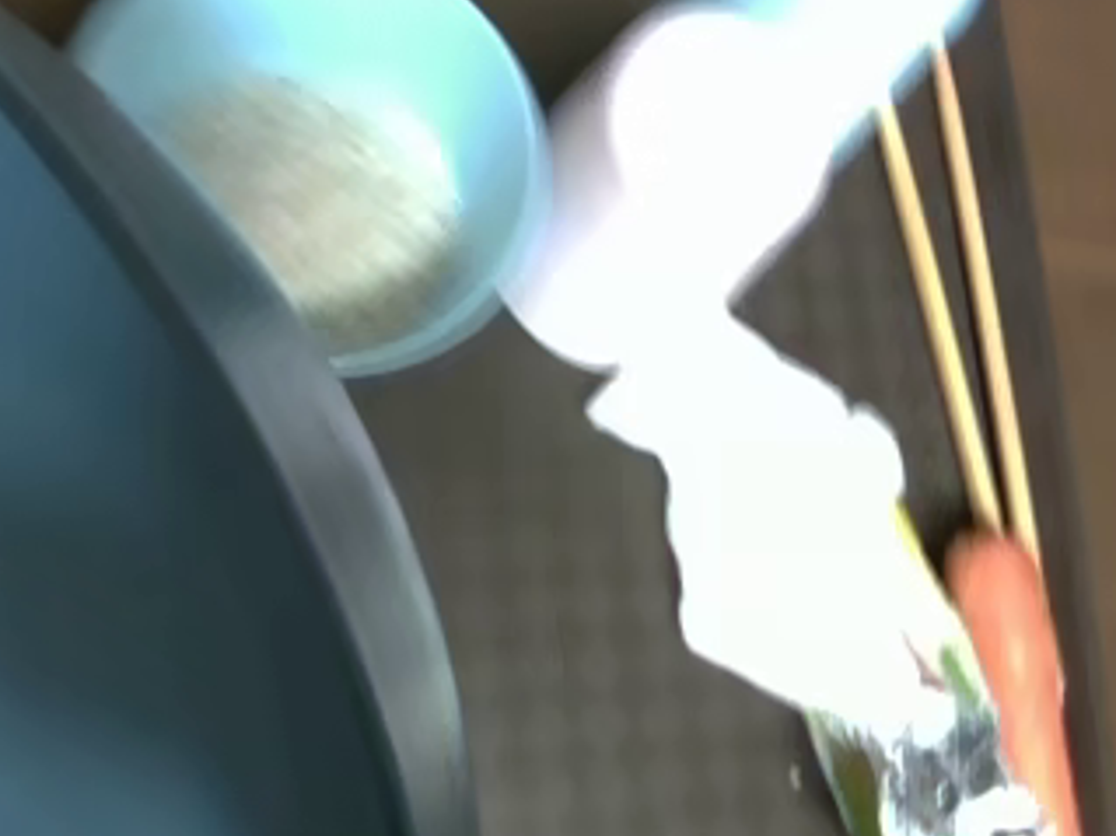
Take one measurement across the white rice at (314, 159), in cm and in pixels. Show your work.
Real size ≈ 8.3 cm
Opposite edges: (250, 78), (429, 306)
Apparent size = √((429 − 250)² + (306 − 78)²) = 290 px
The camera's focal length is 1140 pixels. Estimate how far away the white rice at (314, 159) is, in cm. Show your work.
Distance from the camera = focal length × real size / apparent size = 1140 × 8.3 / 290 = 32.6 cm
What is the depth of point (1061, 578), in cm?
36.4
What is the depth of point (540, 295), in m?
0.324
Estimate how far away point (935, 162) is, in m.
0.376
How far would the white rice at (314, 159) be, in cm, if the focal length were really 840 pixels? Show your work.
Distance from the camera = focal length × real size / apparent size = 840 × 8.3 / 290 = 24.0 cm
